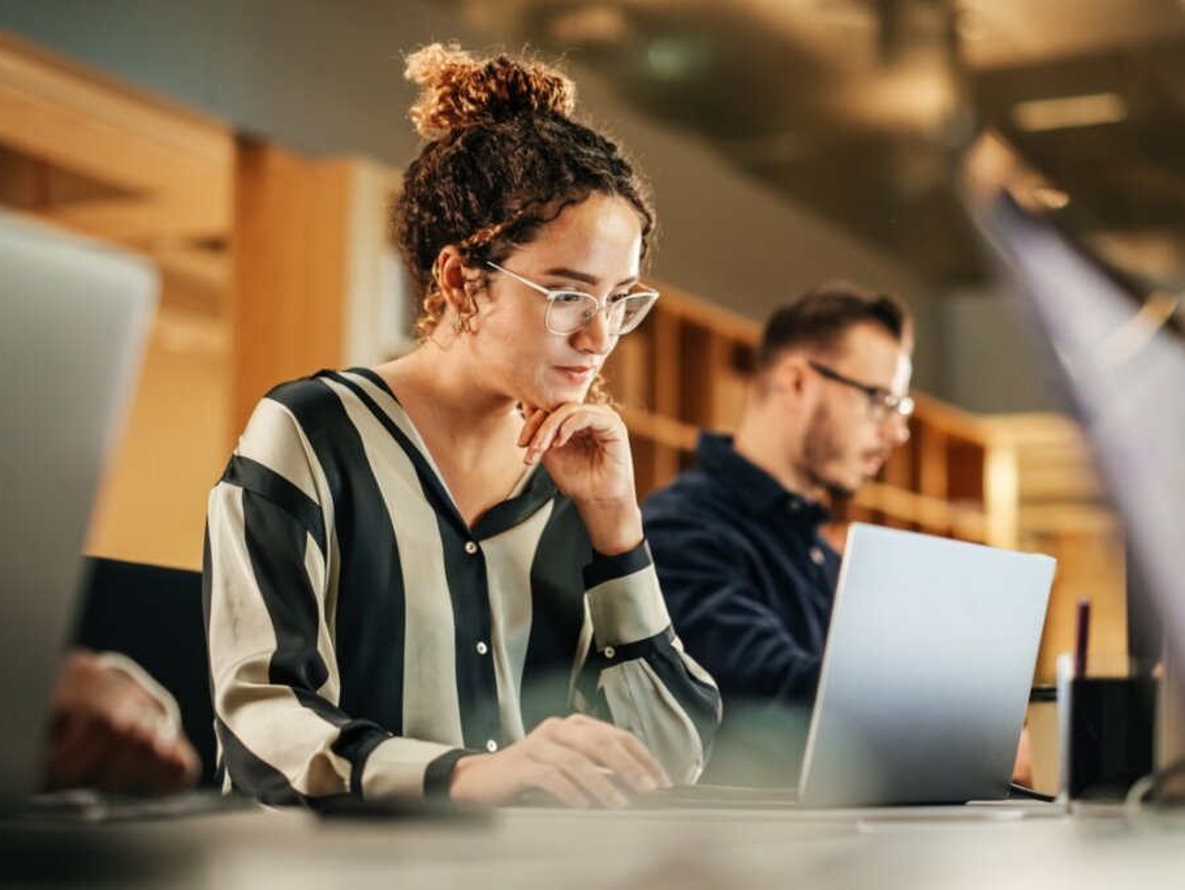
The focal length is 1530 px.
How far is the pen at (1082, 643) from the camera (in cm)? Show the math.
Edges: (1084, 598), (1079, 678)
True size across the view ≈ 7.1 cm
Size in pixels = √((1084 − 1079)² + (678 − 598)²) = 80 px
Distance = focal length × true size ÷ size in pixels = 1530 × 7.1 ÷ 80 = 135.8 cm
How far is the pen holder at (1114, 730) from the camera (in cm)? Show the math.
Edges: (1107, 677), (1107, 800)
True size across the view ≈ 10.6 cm
Size in pixels = 800 − 677 = 123 px
Distance = focal length × true size ÷ size in pixels = 1530 × 10.6 ÷ 123 = 131.9 cm
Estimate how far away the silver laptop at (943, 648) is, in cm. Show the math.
Edges: (953, 539), (902, 804)
True size across the view ≈ 23.1 cm
Size in pixels = √((953 − 902)² + (804 − 539)²) = 270 px
Distance = focal length × true size ÷ size in pixels = 1530 × 23.1 ÷ 270 = 130.9 cm
